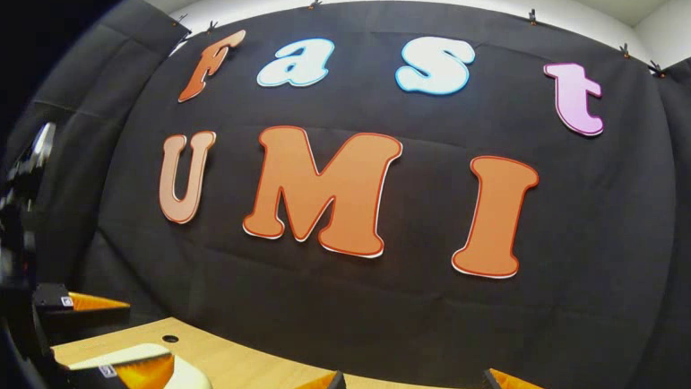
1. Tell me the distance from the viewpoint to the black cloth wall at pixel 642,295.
15.9 inches
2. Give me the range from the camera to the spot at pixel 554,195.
21.6 inches
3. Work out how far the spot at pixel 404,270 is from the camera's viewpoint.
24.7 inches
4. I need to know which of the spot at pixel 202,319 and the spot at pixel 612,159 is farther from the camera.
the spot at pixel 202,319
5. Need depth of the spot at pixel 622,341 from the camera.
15.6 inches
